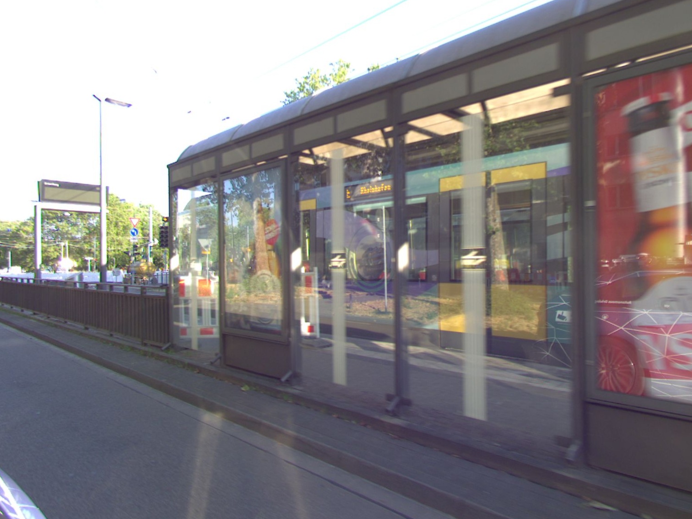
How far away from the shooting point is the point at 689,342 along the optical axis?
14.2 feet

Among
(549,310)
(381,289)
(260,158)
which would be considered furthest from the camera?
(381,289)

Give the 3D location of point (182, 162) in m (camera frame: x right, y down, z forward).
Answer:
(-2.21, -1.28, 6.34)

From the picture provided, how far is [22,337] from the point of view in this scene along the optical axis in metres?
9.71

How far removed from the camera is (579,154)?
2.61 meters

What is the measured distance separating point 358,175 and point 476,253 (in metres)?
3.16

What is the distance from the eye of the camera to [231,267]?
17.7 feet

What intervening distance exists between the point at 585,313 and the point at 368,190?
519cm

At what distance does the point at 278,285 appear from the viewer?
15.6ft

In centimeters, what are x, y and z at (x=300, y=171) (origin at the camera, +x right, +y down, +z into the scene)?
(-45, -86, 462)

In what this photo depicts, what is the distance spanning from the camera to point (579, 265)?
2.61 meters

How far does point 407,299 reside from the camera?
11.5ft

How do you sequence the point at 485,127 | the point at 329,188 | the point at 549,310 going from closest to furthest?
the point at 485,127, the point at 329,188, the point at 549,310

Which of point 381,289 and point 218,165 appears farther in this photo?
point 381,289

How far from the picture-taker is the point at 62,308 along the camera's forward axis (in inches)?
406

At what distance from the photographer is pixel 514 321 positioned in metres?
5.61

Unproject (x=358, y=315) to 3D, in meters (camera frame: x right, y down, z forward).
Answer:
(0.22, 0.89, 7.52)

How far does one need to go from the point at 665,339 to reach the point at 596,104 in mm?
3181

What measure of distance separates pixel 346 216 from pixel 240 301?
188 cm

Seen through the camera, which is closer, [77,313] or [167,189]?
[167,189]

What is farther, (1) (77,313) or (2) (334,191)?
(1) (77,313)

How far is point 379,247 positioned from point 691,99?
5166 mm

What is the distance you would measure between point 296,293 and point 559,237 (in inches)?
123
